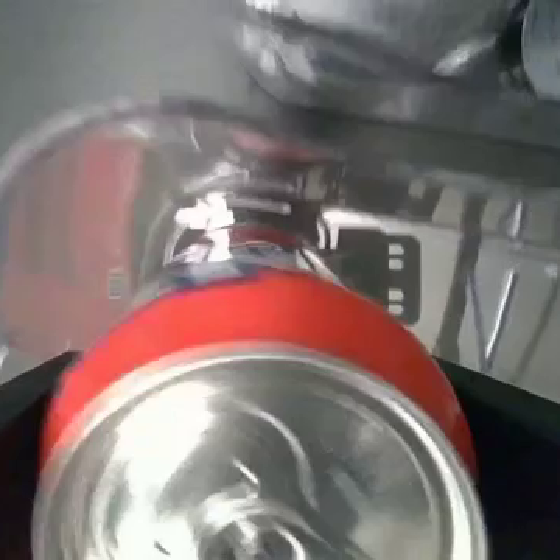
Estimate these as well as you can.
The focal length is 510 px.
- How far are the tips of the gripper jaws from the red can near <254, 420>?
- 5 cm
